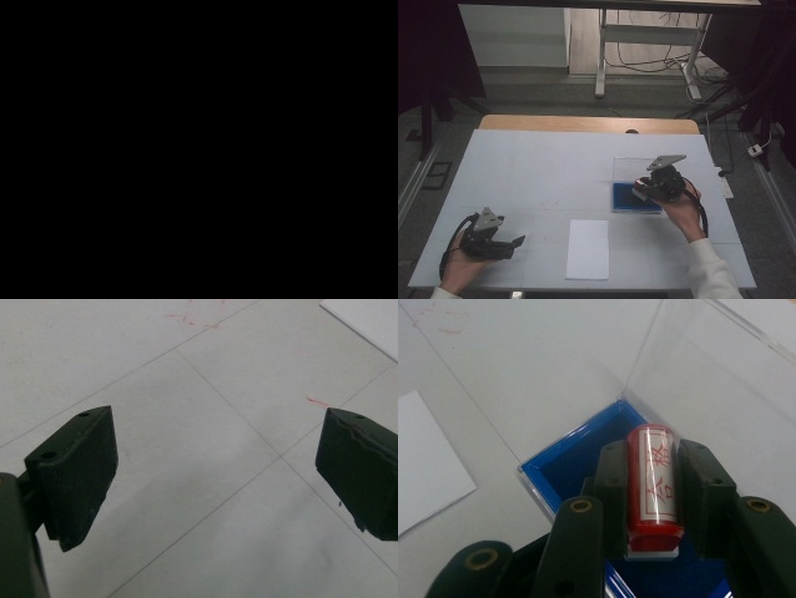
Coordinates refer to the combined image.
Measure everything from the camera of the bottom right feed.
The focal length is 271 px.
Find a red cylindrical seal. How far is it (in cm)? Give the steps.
Pixel: (652, 486)
Edges: (655, 425), (655, 557)
Size in pixels = 557 − 425 = 132 px
Actual size ≈ 4.8 cm
Depth = focal length × actual size ÷ size in pixels = 271 × 4.8 ÷ 132 = 9.9 cm
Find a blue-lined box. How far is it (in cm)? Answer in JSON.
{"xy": [571, 462], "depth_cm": 16.9}
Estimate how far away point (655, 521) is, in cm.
8.5
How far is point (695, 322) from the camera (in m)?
0.253
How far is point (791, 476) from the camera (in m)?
0.187
